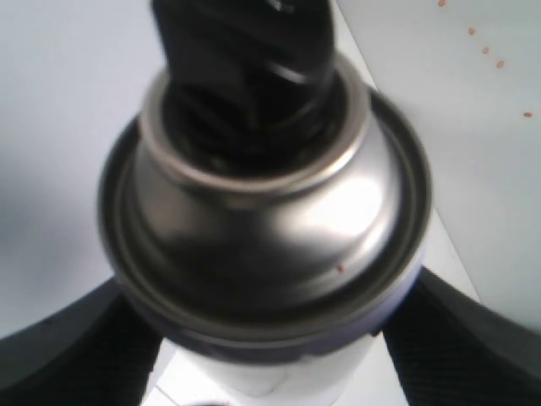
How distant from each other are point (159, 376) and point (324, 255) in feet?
0.584

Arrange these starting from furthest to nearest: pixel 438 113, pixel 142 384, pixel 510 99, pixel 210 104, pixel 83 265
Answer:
pixel 438 113 → pixel 510 99 → pixel 83 265 → pixel 142 384 → pixel 210 104

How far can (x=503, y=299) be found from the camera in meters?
0.626

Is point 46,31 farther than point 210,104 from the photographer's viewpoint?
Yes

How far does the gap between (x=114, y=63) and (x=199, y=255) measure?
0.188 meters

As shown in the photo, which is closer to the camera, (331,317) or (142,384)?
(331,317)

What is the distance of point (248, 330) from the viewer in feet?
0.247

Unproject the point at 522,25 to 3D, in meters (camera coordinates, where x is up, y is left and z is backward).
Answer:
(0.148, -0.233, -0.387)

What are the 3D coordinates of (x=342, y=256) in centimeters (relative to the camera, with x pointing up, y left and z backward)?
(-1.3, -1.4, -7.7)

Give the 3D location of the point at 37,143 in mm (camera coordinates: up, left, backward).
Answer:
(20, 106, -192)

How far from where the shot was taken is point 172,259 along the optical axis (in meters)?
0.078

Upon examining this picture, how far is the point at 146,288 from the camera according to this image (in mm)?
80

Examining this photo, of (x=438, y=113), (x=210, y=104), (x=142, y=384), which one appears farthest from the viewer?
(x=438, y=113)

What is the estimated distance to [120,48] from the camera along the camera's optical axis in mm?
235

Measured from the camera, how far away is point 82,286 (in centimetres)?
19.6

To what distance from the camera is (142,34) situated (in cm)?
24.9

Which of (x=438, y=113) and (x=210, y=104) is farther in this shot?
(x=438, y=113)

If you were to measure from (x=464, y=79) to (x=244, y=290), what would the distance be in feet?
1.463

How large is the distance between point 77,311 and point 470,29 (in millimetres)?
438

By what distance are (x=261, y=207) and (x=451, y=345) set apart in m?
0.050

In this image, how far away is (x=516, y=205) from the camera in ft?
1.695

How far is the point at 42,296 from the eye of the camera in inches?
7.17
